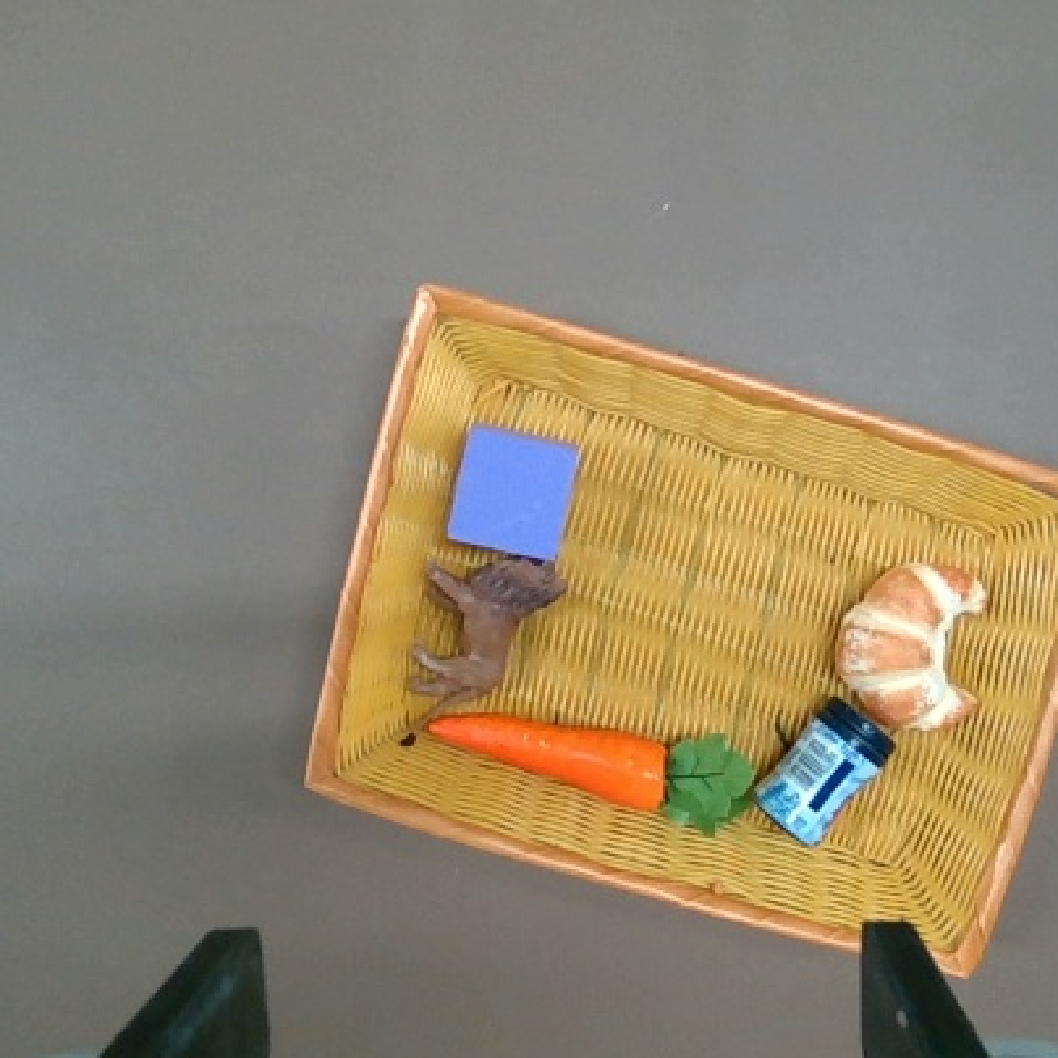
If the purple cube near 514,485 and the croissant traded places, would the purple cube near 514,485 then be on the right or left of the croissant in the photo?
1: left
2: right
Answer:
2
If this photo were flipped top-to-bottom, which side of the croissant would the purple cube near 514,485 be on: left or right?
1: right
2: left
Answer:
2
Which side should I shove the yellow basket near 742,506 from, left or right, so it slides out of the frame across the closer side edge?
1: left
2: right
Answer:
1
